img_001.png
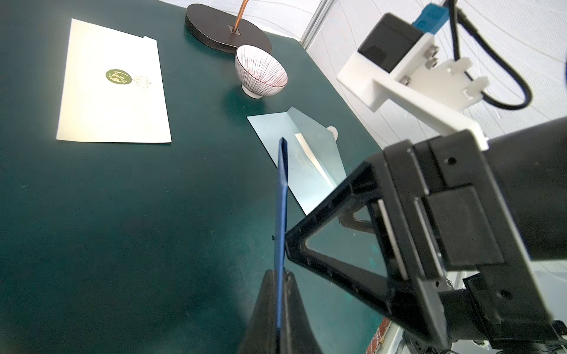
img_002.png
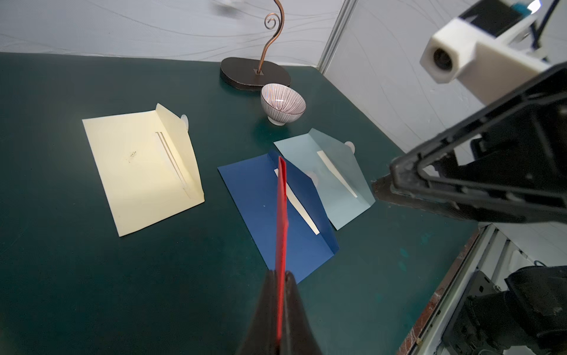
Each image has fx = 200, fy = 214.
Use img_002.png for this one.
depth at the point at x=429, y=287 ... 345 mm
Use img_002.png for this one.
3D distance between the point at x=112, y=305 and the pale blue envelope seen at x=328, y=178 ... 376 mm
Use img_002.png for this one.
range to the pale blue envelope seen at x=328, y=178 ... 429 mm
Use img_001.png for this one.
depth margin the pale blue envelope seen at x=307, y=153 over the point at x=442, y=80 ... 294 mm
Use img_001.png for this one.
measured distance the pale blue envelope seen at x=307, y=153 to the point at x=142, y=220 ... 291 mm
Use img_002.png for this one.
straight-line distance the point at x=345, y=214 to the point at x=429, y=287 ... 180 mm
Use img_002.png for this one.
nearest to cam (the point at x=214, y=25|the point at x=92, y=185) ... the point at x=92, y=185
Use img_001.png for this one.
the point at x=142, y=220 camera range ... 212 mm
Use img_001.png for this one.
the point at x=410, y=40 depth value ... 109 mm
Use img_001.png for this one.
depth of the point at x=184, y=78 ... 349 mm
